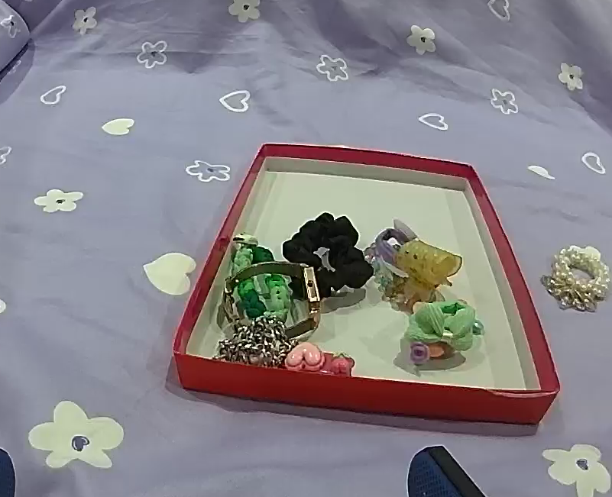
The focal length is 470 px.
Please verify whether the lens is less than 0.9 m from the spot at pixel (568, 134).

Yep.

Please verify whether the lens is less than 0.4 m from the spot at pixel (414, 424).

Yep.

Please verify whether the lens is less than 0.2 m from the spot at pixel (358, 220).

Nope.

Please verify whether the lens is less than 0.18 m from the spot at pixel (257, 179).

Nope.

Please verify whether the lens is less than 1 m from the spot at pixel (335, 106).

Yep.

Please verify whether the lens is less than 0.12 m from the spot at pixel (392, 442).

Nope.

